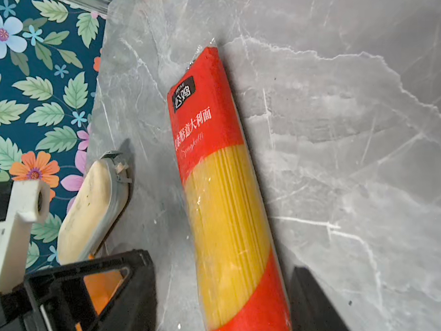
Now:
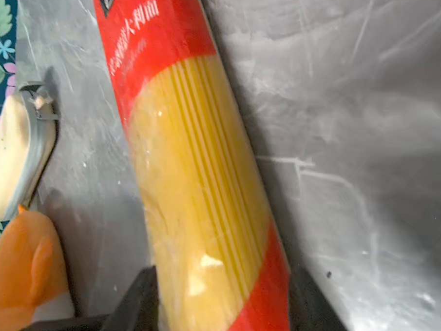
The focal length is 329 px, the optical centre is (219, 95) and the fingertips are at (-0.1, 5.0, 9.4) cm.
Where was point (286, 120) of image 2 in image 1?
[321, 196]
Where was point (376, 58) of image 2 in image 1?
[376, 162]
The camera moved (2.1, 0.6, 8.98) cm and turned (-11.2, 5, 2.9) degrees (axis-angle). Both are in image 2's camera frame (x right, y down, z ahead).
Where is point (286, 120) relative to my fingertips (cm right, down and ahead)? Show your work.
Match in image 1: (321, 196)
Lens distortion: small
Corrected for the turn = (321, 196) rotated by (11.2, -5, -2.9) degrees = (290, 123)
Parallax in x = 290 − 286 = 4 px, too small to triangulate
Depth by eye ≈ 14.1 cm
Right of the camera = (x − centre x) × depth / focal length = (286 − 219) × 14.1 / 329 = 2.9 cm
Down from the camera = (y − centre y) × depth / focal length = (120 − 95) × 14.1 / 329 = 1.1 cm
From the fingertips = (right, down, depth) − fingertips = (2.9, 1.1, 14.1) − (-0.1, 5.0, 9.4) = (3.0, -3.9, 4.7) cm
Between the fingers? no
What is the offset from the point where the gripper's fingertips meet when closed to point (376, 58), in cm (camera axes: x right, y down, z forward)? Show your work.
Match in image 1: (376, 162)
Lens distortion: small
Corrected for the turn = (376, 162) rotated by (11.2, -5, -2.9) degrees = (341, 89)
Parallax in x = 341 − 376 = -35 px
Pixels from centre = 341 − 219 = 122 px
Depth = (focal length × move right − pixels from centre × move ahead) / parallax = (329 × 2.1 − 122 × 8.98) / (-35) = (690.9 − 1095.56) / (-35) = -404.66 / (-35) = 11.6 cm
Right of the camera = (x − centre x) × depth / focal length = (376 − 219) × 11.6 / 329 = 5.5 cm
Down from the camera = (y − centre y) × depth / focal length = (58 − 95) × 11.6 / 329 = -1.3 cm
From the fingertips = (right, down, depth) − fingertips = (5.5, -1.3, 11.6) − (-0.1, 5.0, 9.4) = (5.6, -6.3, 2.2) cm
Between the fingers? no
